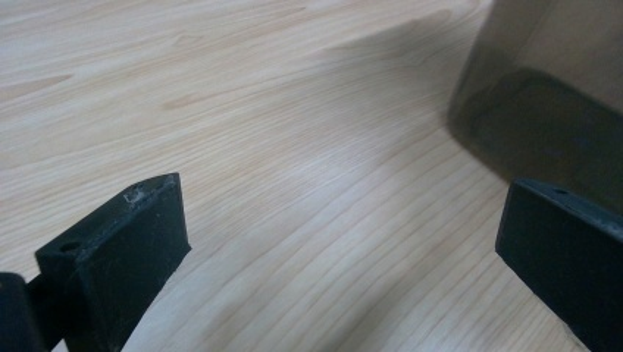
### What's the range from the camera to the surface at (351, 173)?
0.164 m

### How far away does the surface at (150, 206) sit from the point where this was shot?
0.073 m

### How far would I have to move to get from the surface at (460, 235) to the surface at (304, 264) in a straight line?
0.074 m

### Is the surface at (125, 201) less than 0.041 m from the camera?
No

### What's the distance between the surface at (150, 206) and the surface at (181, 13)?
0.222 m

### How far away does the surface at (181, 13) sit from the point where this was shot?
0.241 m

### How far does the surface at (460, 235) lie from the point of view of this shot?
0.148 m

